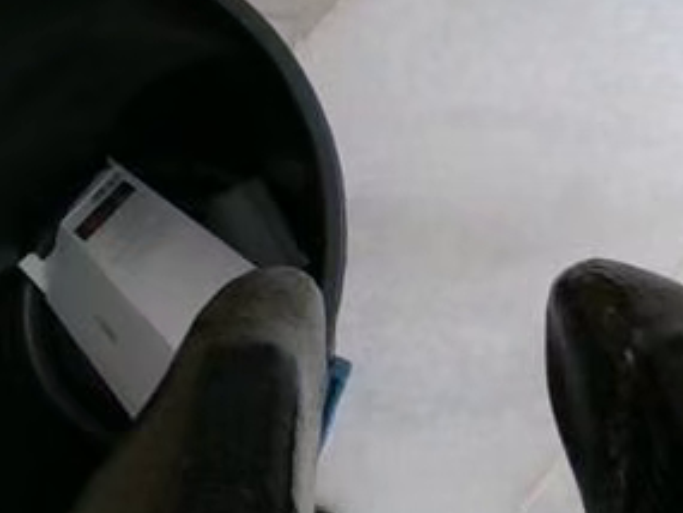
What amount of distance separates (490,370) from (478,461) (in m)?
0.062

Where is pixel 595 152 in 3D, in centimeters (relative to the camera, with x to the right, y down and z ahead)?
(17.8, -7.4, 69.3)

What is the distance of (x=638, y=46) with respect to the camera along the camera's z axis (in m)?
0.701

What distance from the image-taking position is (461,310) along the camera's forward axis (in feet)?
2.239

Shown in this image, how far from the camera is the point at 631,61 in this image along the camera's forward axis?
700 millimetres

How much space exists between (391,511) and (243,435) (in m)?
0.621

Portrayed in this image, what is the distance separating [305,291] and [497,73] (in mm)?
636

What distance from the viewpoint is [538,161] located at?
0.694 metres

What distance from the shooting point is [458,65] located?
70.5cm

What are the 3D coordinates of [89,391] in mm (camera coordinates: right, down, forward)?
(-178, 95, 676)

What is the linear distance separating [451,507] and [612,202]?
0.780ft

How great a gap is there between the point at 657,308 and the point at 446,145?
0.625m

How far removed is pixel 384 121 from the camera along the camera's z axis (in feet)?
2.306

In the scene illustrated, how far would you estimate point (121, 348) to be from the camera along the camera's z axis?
1.867 ft

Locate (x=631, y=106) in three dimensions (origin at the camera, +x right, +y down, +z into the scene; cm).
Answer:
(20.4, -10.6, 69.6)

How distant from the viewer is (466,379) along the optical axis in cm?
67.5

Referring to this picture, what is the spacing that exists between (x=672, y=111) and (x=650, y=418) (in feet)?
2.184

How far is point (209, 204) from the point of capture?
0.679 m
